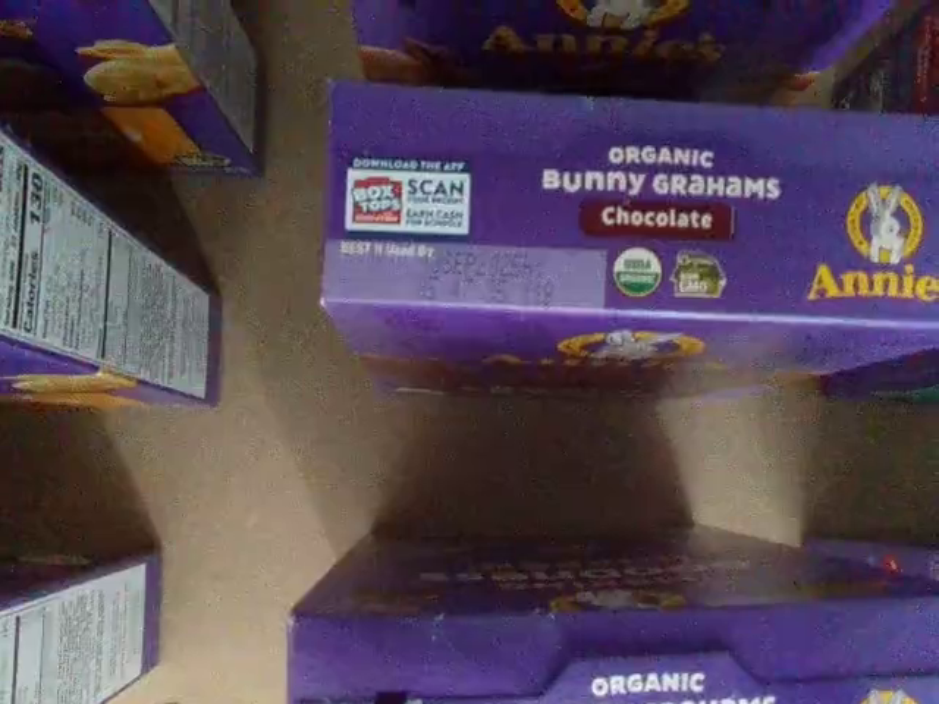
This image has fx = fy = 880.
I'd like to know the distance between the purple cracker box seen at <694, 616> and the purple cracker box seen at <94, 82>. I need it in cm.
23.9
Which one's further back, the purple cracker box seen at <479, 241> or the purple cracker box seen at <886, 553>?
purple cracker box seen at <886, 553>
